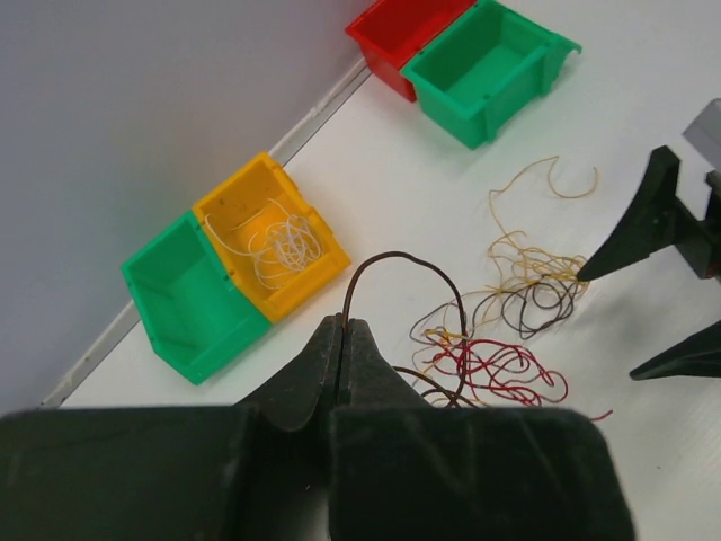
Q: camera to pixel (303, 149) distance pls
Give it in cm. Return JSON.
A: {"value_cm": 64.3}
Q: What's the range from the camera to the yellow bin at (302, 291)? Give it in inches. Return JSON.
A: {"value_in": 20.6}
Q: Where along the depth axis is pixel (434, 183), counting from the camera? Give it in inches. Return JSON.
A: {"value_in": 21.9}
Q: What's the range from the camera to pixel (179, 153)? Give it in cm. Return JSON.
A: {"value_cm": 56.8}
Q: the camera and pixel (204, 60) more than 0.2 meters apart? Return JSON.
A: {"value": true}
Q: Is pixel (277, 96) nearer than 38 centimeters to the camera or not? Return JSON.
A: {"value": false}
